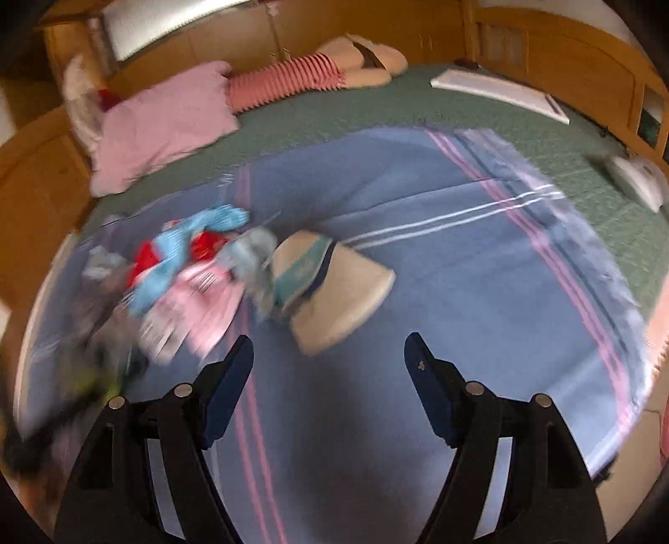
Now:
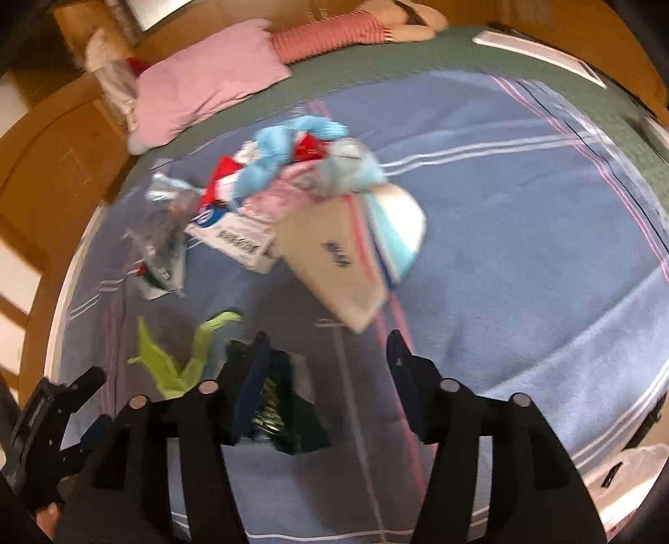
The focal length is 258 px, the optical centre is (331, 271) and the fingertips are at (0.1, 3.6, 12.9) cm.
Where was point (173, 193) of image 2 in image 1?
[107, 270]
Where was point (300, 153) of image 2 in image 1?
[197, 253]
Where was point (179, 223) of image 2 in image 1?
[112, 300]
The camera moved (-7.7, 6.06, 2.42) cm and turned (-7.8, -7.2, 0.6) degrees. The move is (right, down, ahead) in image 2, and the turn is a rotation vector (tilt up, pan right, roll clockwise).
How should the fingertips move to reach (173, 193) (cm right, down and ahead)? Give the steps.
Match in image 1: (107, 270)
Lens distortion: too large to triangulate
Estimated depth ≈ 26.0 cm
Right of the camera ≈ -19.2 cm
Down from the camera ≈ -9.5 cm
From the fingertips = (right, down, depth) − fingertips = (-19.2, -9.5, 26.0) − (0.1, 3.6, 12.9) = (-19.3, -13.1, 13.1) cm
Would the fingertips close on that exact spot? no
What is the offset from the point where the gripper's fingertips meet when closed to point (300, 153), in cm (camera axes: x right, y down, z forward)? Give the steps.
Match in image 1: (197, 253)
Lens distortion: too large to triangulate
Estimated depth ≈ 21.7 cm
Right of the camera ≈ -2.8 cm
Down from the camera ≈ -10.8 cm
From the fingertips = (right, down, depth) − fingertips = (-2.8, -10.8, 21.7) − (0.1, 3.6, 12.9) = (-2.9, -14.4, 8.8) cm
Would the fingertips close on that exact spot? no
